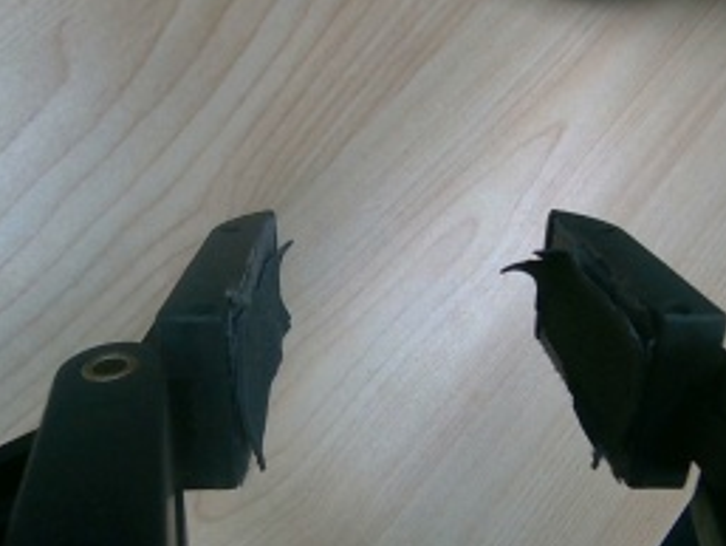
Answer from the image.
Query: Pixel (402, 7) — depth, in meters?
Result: about 0.203 m
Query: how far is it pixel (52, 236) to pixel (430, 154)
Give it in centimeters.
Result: about 11.8 cm
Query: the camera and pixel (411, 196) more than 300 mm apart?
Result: no
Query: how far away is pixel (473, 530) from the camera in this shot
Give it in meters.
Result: about 0.198 m
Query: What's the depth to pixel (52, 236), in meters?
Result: about 0.174 m
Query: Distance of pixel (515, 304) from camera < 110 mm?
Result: no
